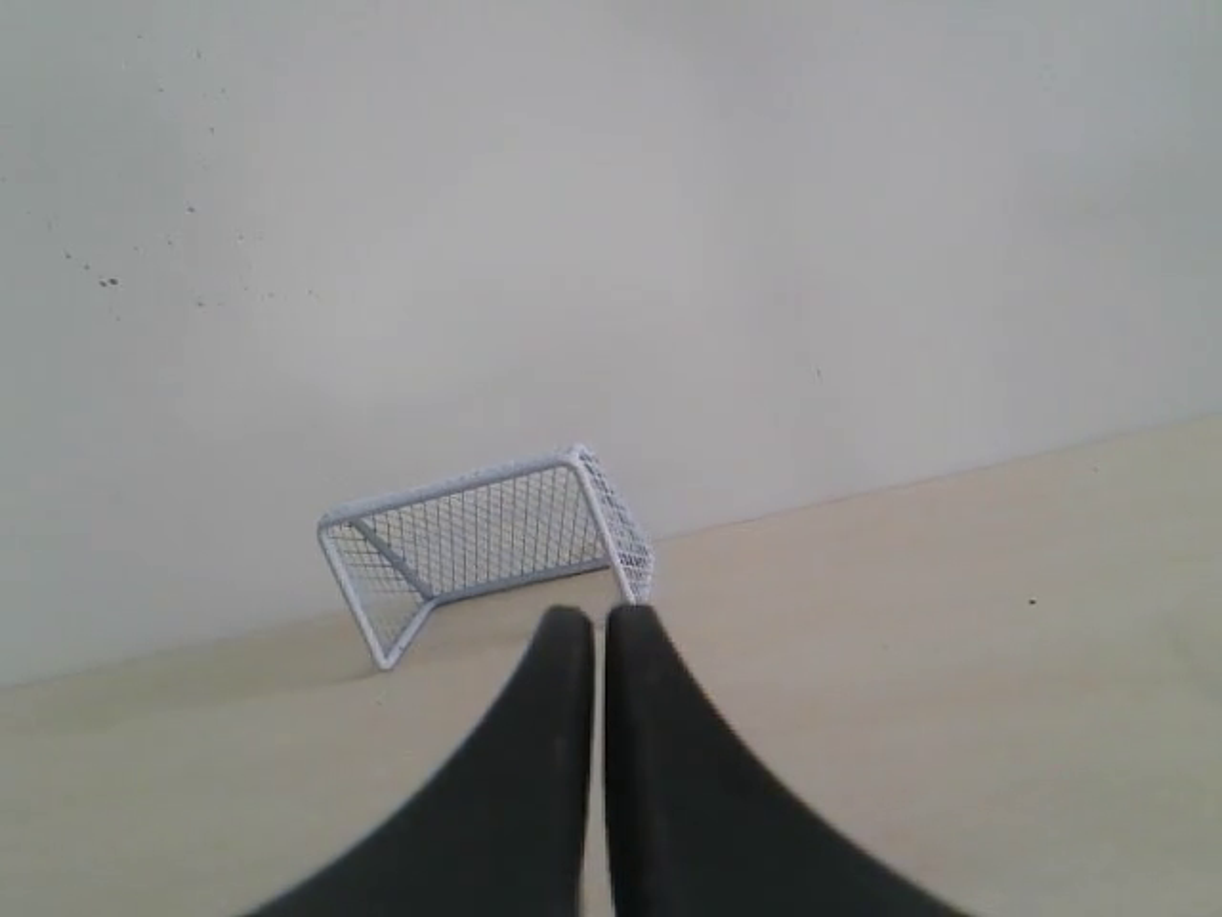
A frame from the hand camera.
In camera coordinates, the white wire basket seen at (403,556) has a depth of 74 cm.
